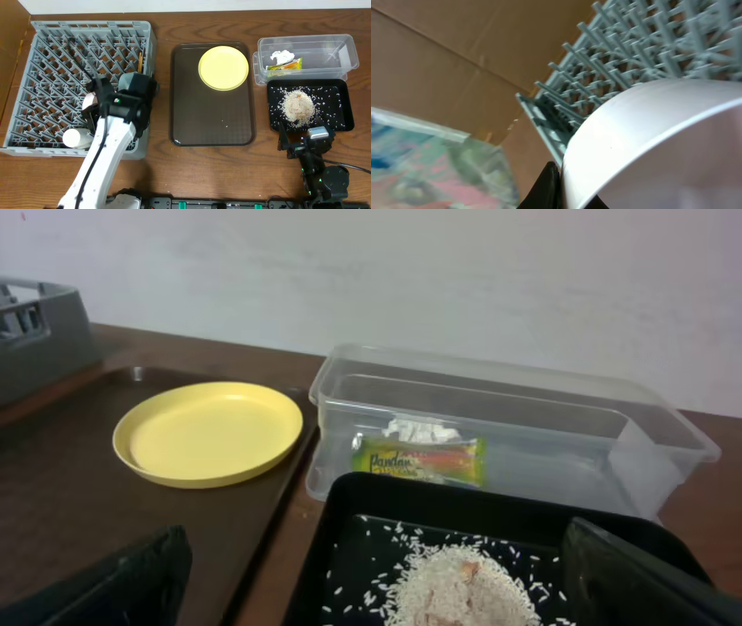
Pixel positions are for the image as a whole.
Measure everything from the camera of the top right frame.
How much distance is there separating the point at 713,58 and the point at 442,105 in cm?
57.3

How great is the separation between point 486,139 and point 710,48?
0.588 m

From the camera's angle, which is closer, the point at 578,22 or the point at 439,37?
the point at 439,37

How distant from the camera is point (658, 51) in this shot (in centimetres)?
33.6

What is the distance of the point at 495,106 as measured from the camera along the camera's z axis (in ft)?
1.826

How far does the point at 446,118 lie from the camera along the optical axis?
0.506 metres

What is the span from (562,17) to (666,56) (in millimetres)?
304

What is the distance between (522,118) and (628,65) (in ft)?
1.150

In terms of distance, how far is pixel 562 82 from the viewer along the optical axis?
48.7cm

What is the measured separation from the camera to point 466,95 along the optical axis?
50.1 centimetres

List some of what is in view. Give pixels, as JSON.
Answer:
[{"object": "bowl", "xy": [661, 145]}]

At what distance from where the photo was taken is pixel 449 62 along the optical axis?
0.444 m

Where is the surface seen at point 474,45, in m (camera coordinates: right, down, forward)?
(-0.202, -0.144, 0.448)

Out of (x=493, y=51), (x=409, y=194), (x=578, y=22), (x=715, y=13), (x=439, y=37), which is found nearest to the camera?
(x=715, y=13)

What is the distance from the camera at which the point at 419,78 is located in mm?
432

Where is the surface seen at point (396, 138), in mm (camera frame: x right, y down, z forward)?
(-418, 86, 480)

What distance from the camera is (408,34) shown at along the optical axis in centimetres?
38.5

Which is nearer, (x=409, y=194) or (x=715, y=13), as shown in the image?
(x=715, y=13)
